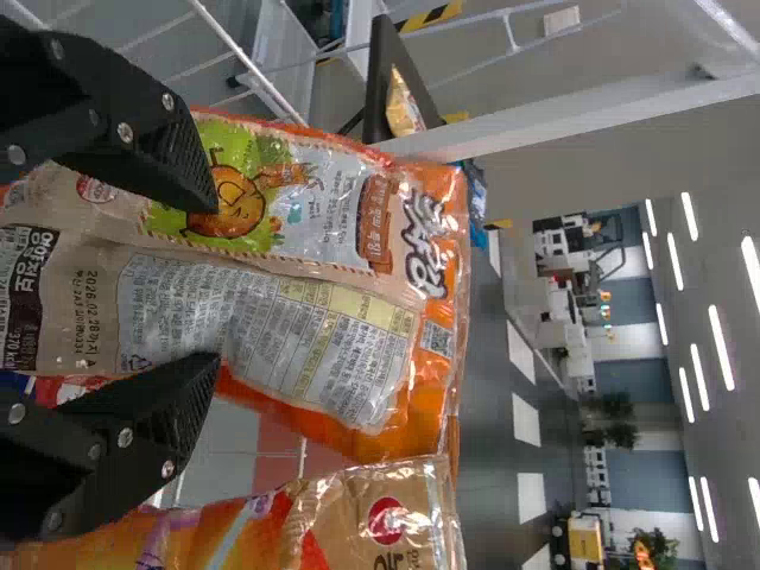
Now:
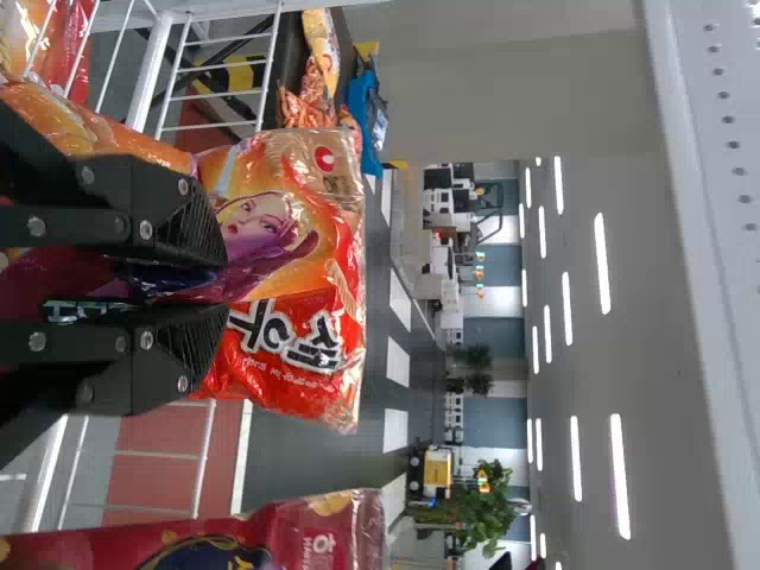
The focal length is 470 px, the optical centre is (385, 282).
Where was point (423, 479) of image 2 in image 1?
[569, 551]
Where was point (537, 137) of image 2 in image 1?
[657, 173]
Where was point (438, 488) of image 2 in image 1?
[589, 564]
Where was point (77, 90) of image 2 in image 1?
hidden
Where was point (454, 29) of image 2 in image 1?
[545, 81]
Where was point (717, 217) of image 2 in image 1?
out of view
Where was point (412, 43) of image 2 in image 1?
[502, 104]
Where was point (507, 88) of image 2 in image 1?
[614, 129]
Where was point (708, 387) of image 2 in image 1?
out of view
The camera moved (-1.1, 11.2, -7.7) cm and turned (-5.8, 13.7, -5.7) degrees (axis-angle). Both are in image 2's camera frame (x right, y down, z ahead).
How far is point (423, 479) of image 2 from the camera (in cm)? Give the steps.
Match in image 1: (569, 551)
Lens distortion: small
Without the rotation = (569, 551) rotated by (5.8, -13.7, 5.7) degrees = (421, 489)
Shift in y = 489 - 479 = 10 px
Pixels from centre = 489 - 282 = 207 px
Depth = (focal length * move down - pixels from centre * move ahead) / shift = (470 * 11.2 - 207 * (-7.7)) / 10 = (5264 - (-1593.9)) / 10 = 6857.9 / 10 = 685.8 cm
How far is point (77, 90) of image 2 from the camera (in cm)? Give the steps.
Match in image 1: hidden, so can't triangulate
Depth ~ 29.3 cm
